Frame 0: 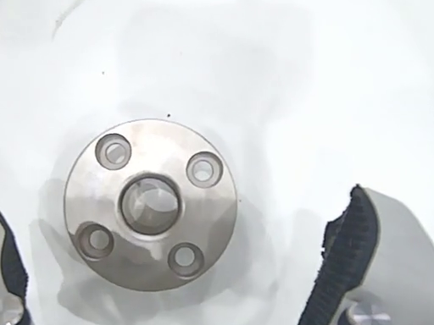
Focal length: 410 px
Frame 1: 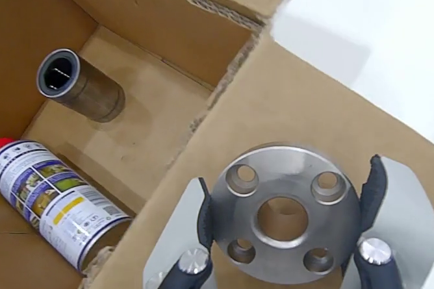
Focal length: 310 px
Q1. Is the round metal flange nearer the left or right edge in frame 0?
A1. Left.

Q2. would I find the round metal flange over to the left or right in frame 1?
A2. Right.

